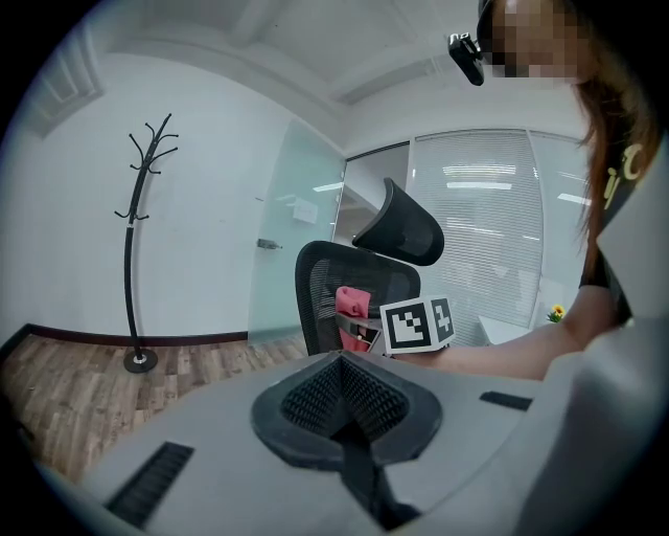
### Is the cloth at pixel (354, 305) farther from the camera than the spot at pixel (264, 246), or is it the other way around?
spot at pixel (264, 246)

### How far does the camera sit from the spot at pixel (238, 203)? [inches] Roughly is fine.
46

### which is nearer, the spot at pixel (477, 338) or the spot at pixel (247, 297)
spot at pixel (477, 338)

